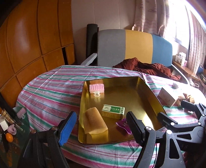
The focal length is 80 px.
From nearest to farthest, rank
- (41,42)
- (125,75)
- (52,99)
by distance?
(52,99)
(125,75)
(41,42)

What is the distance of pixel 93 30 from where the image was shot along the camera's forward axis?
903 mm

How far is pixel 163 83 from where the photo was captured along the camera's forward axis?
0.402 m

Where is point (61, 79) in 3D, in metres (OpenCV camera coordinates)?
(-0.270, -0.076, 0.486)

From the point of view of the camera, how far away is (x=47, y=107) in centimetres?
29.8

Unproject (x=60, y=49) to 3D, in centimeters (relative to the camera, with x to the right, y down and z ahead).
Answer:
(-56.3, -55.8, 88.0)

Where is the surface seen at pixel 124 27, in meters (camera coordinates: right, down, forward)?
(0.352, -0.947, 0.892)

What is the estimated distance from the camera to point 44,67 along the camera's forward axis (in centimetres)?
68.9

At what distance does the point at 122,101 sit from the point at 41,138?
29.5cm

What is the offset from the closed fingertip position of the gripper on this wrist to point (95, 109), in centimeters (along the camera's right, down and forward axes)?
(-1.4, 1.0, 5.6)

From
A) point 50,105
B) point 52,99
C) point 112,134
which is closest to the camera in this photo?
point 112,134

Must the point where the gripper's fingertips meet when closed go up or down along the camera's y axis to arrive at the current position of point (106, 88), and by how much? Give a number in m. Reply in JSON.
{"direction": "up", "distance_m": 0.046}

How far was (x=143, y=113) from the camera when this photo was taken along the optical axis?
0.838 feet

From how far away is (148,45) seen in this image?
29.92 inches

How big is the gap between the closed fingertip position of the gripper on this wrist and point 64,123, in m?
0.066

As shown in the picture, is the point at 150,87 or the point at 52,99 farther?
the point at 150,87

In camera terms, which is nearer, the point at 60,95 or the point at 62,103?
the point at 62,103

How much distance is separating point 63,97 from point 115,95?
0.239 metres

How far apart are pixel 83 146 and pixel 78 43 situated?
4.730 feet

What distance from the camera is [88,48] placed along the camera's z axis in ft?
3.356

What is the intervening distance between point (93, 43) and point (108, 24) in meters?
0.426

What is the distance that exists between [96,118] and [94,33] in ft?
3.817

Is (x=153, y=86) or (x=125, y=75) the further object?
(x=125, y=75)

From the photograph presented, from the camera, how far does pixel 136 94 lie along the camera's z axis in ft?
1.095

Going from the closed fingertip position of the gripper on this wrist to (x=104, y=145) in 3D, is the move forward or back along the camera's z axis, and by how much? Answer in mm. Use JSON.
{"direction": "forward", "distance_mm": 32}

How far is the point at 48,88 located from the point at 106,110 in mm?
394

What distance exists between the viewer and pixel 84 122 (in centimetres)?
17.0
